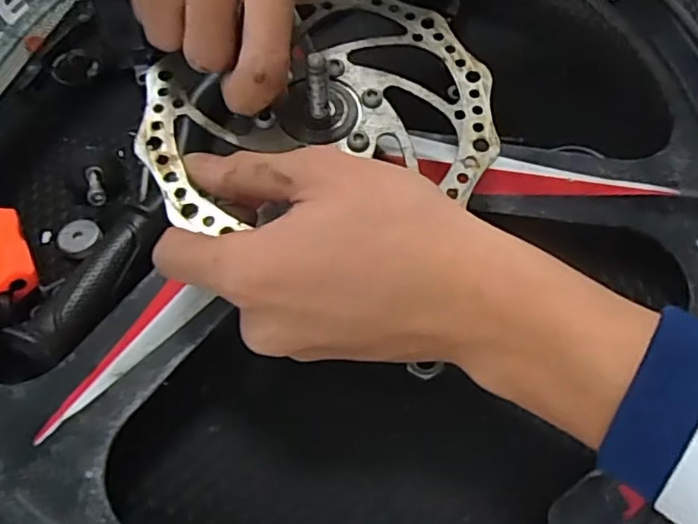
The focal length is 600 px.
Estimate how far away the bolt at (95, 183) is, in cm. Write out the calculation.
Endpoints: (90, 165), (99, 207)
Physical size ~ 2.3 cm
Size in the image = sqrt((99 - 90)**2 + (207 - 165)**2) = 43 px
Depth = focal length * physical size / size in the image = 600 * 2.3 / 43 = 32.1 cm
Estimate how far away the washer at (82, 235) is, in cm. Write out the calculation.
Endpoints: (59, 249), (96, 223)
Physical size ~ 2.3 cm
Size in the image = sqrt((96 - 59)**2 + (249 - 223)**2) = 45 px
Depth = focal length * physical size / size in the image = 600 * 2.3 / 45 = 30.7 cm
